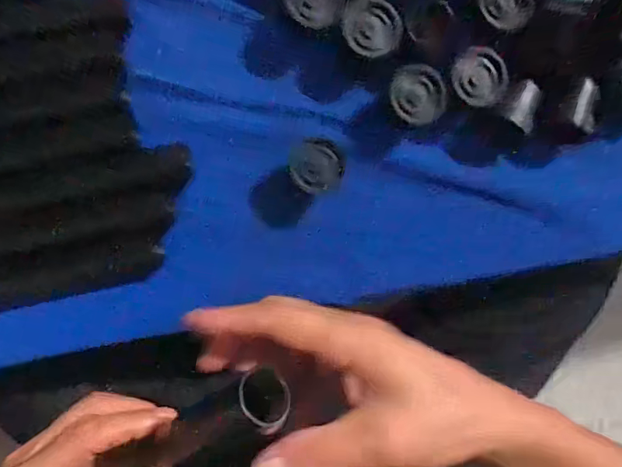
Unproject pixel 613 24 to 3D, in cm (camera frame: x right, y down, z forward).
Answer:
(19.6, -13.5, 30.6)

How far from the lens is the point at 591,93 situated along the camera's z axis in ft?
1.015

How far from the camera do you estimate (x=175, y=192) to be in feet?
1.032

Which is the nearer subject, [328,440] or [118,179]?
[328,440]

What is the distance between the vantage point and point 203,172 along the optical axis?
31.4cm

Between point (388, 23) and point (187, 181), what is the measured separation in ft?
0.536

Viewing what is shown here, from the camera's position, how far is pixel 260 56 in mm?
313

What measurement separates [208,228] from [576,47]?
269 millimetres

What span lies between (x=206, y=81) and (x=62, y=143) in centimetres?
9.9

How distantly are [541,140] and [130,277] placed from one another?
0.955ft

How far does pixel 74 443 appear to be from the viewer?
24.1 cm

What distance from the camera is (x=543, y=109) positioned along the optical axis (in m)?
0.312

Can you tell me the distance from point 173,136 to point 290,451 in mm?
207

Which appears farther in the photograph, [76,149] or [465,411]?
[76,149]

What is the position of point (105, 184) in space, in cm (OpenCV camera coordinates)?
(-13.4, -3.2, 30.9)

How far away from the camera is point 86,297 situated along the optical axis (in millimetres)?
309

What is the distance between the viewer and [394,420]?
213mm

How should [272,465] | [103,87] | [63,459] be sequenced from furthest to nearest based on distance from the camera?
[103,87]
[63,459]
[272,465]

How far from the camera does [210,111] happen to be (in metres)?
0.313

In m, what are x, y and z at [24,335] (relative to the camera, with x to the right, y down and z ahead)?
(-0.185, 0.066, 0.305)

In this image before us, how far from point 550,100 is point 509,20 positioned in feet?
0.192

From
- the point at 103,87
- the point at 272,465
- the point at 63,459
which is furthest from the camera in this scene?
the point at 103,87
